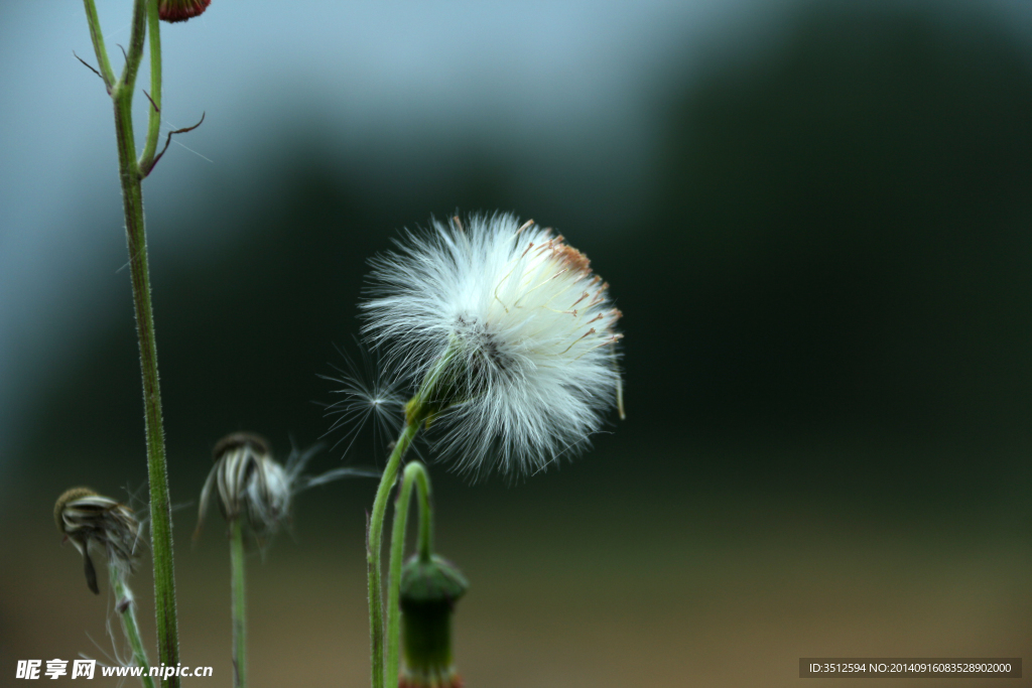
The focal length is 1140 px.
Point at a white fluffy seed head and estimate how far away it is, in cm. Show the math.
Pixel: (500, 338)
Edges: (413, 233), (585, 443)
Size in pixels = √((585 - 413)² + (443 - 233)²) = 271 px
Physical size ≈ 2.6 cm
Depth = focal length × physical size / size in pixels = 1140 × 2.6 / 271 = 10.9 cm
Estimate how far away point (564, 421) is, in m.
0.111
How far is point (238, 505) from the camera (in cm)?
10.4
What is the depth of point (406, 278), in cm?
11.9
